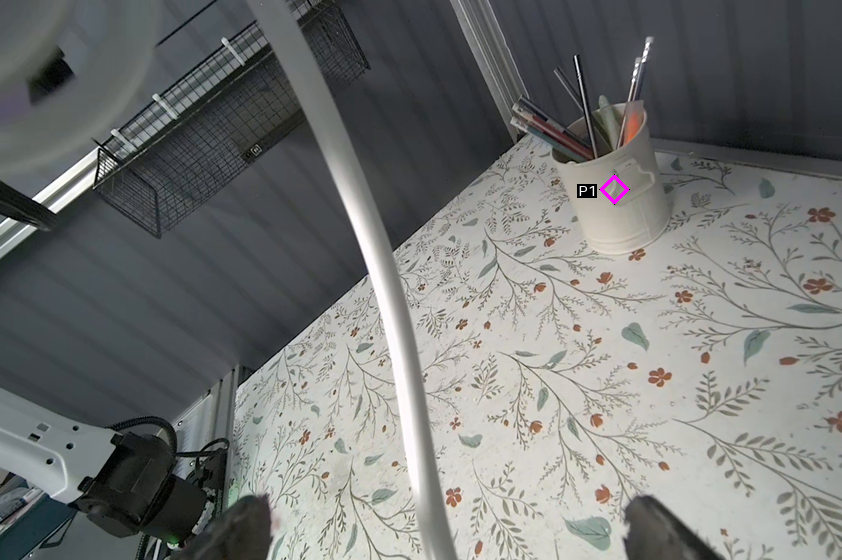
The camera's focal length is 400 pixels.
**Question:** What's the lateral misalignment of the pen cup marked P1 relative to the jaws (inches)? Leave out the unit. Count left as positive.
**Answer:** -6.0

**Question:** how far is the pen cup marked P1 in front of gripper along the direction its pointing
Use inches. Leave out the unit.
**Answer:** 12.5

